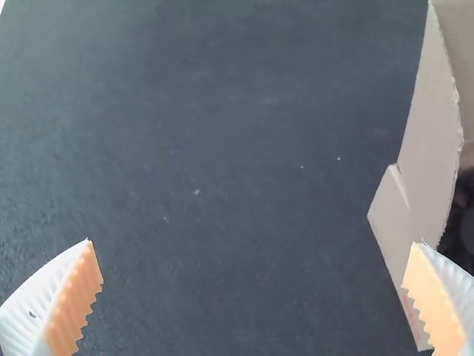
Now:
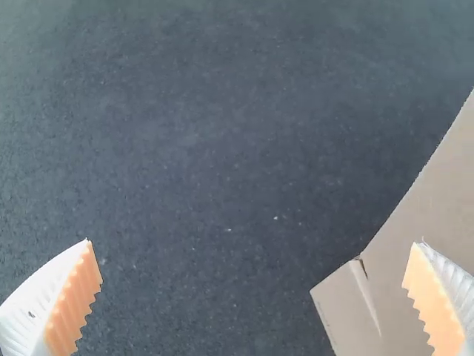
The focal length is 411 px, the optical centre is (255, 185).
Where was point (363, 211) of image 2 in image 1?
hidden
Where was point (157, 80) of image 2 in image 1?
[238, 57]
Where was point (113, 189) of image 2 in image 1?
[205, 138]
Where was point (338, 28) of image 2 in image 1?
[385, 16]
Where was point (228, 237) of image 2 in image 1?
[300, 173]
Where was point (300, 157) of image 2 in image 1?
[357, 113]
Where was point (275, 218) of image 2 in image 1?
[339, 158]
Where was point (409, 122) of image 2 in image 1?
hidden
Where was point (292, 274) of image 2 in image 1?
[352, 202]
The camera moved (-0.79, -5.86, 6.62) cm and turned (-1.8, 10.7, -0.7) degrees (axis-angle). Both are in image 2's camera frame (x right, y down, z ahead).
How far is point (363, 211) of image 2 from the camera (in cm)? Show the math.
Match in image 1: hidden, so can't triangulate
Depth ≈ 30.8 cm
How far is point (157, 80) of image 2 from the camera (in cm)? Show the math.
Match in image 1: (238, 57)
Lens distortion: too large to triangulate
Depth ≈ 33.8 cm
